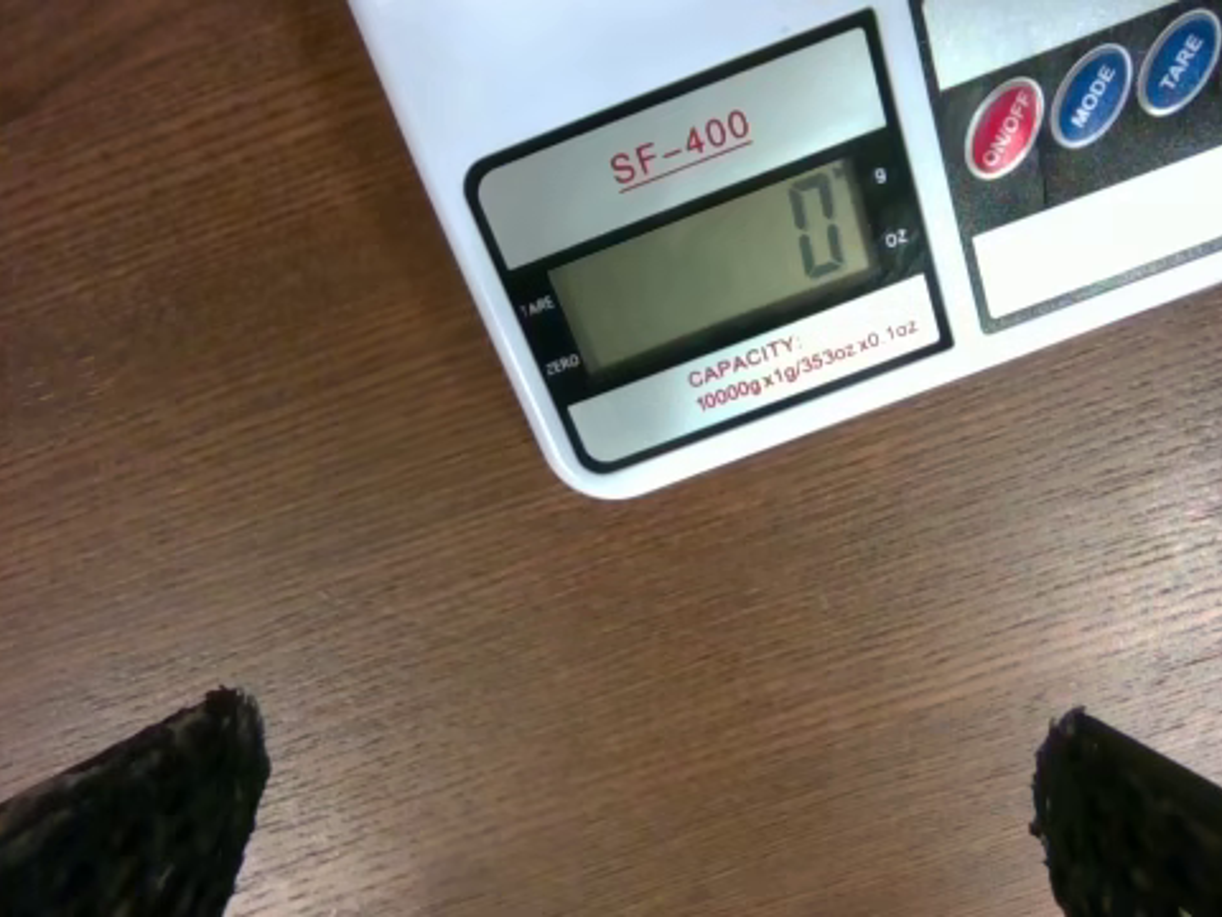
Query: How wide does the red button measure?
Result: Maybe 0.011 metres.
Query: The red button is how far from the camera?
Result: The red button sits about 0.133 metres away.
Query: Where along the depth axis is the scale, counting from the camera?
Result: 0.136 metres, roughly.
